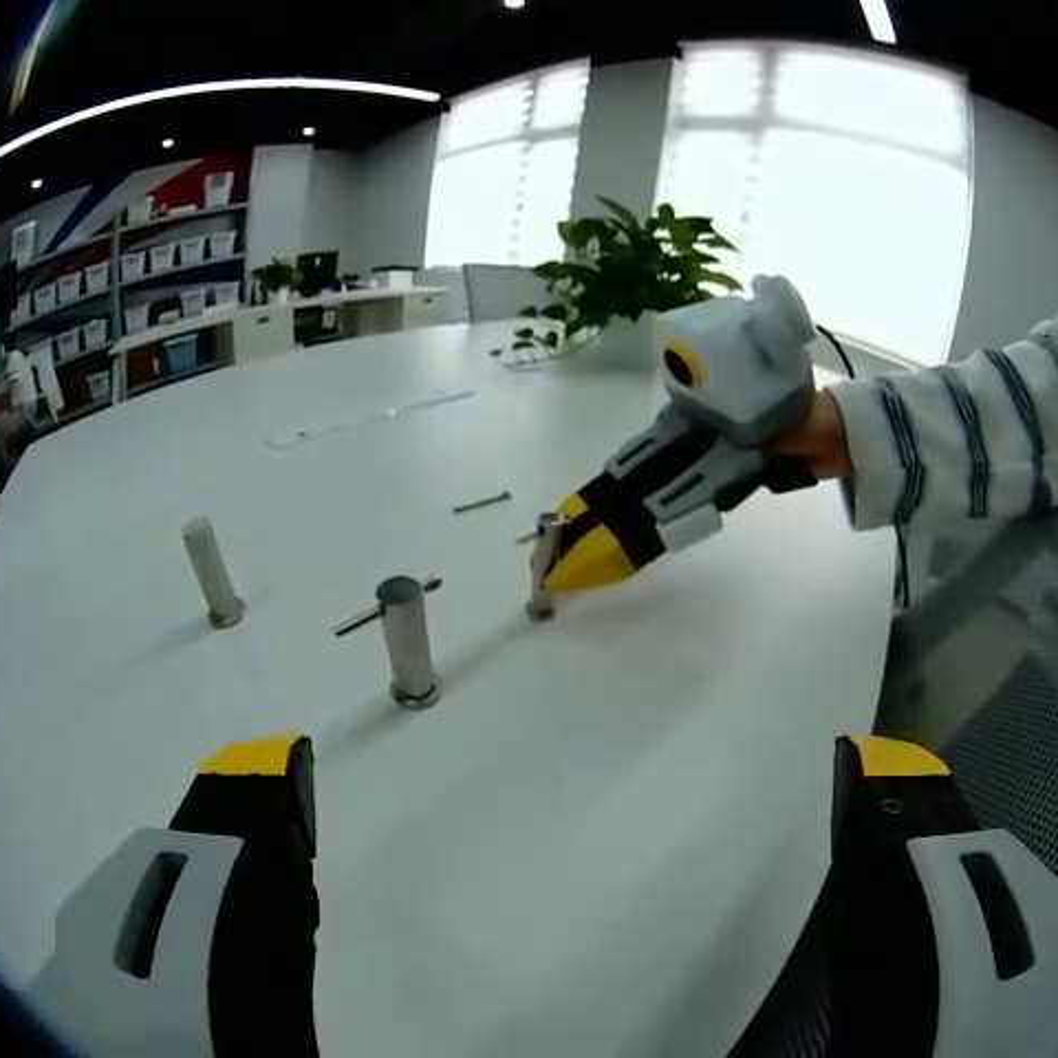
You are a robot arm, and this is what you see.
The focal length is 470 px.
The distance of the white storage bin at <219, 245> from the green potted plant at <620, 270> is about 5010 mm.
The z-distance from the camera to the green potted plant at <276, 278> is 2403 mm.
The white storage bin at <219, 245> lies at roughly 3085 mm from the camera.
